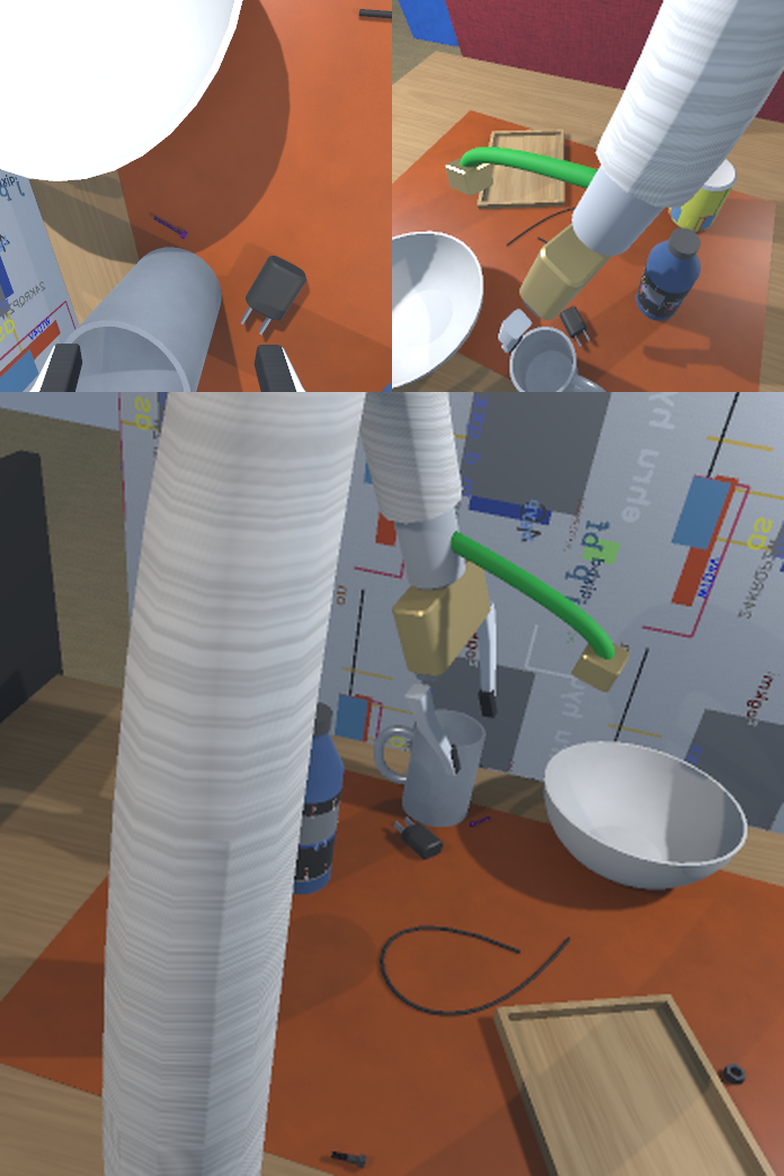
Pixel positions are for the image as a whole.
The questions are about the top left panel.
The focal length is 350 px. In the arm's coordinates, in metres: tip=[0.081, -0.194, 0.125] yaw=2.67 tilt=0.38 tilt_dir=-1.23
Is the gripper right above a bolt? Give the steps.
Bolt: pixel (171, 228)
Where the gripper would land: (211, 255)
Gap right in the picture ≈ -0.027 m
Gap up in the picture ≈ 0.018 m
Picture right, in the arm's axes = (cos(yaw), sin(yaw)) = (cos(2.67), sin(2.67)) = (-0.891, 0.454)
Picture up, in the arm's axes = (-sin(yaw), cos(yaw)) = (-0.454, -0.891)
Move = gap right * picture right + gap up * picture up = -0.027 * (-0.891, 0.454) + 0.018 * (-0.454, -0.891) = (0.016, -0.028) m
Target = tip + move = (0.081, -0.194) + (0.016, -0.028) = (0.097, -0.222) m
Distance to move = sqrt(0.016^2 + (-0.028)^2) = 0.032 m
Lined up (within 0.02 m)? 0.032 >= 0.02, so no
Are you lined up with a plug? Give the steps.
Plug: pixel (274, 289)
Where the gripper would land: (211, 255)
Gap right in the picture ≈ 0.040 m
Gap up in the picture ≈ -0.010 m
Picture right, in the arm's axes = (cos(yaw), sin(yaw)) = (cos(2.67), sin(2.67)) = (-0.891, 0.454)
Picture up, in the arm's axes = (-sin(yaw), cos(yaw)) = (-0.454, -0.891)
Move = gap right * picture right + gap up * picture up = 0.040 * (-0.891, 0.454) + (-0.010) * (-0.454, -0.891) = (-0.031, 0.027) m
Target = tip + move = (0.081, -0.194) + (-0.031, 0.027) = (0.050, -0.167) m
Distance to move = sqrt((-0.031)^2 + 0.027^2) = 0.041 m
Lined up (within 0.02 m)? 0.041 >= 0.02, so no
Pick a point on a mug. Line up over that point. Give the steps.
Mug: pixel (134, 369)
Where the gripper would land: (211, 255)
Gap right in the picture ≈ -0.037 m
Gap up in the picture ≈ -0.057 m
Picture right, in the arm's axes = (cos(yaw), sin(yaw)) = (cos(2.67), sin(2.67)) = (-0.891, 0.454)
Picture up, in the arm's axes = (-sin(yaw), cos(yaw)) = (-0.454, -0.891)
Move = gap right * picture right + gap up * picture up = -0.037 * (-0.891, 0.454) + (-0.057) * (-0.454, -0.891) = (0.059, 0.034) m
Target = tip + move = (0.081, -0.194) + (0.059, 0.034) = (0.140, -0.160) m
Distance to move = sqrt(0.059^2 + 0.034^2) = 0.068 m
Already lined up (within 0.02 m)? 0.068 >= 0.02, so no
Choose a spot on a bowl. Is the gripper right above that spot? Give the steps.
Bowl: pixel (62, 33)
Where the gripper would land: (211, 255)
Gap right in the picture ≈ -0.100 m
Gap up in the picture ≈ 0.142 m
Picture right, in the arm's axes = (cos(yaw), sin(yaw)) = (cos(2.67), sin(2.67)) = (-0.891, 0.454)
Picture up, in the arm's axes = (-sin(yaw), cos(yaw)) = (-0.454, -0.891)
Move = gap right * picture right + gap up * picture up = -0.100 * (-0.891, 0.454) + 0.142 * (-0.454, -0.891) = (0.025, -0.172) m
Target = tip + move = (0.081, -0.194) + (0.025, -0.172) = (0.106, -0.366) m
Distance to move = sqrt(0.025^2 + (-0.172)^2) = 0.174 m
Lined up (within 0.02 m)? 0.174 >= 0.02, so no
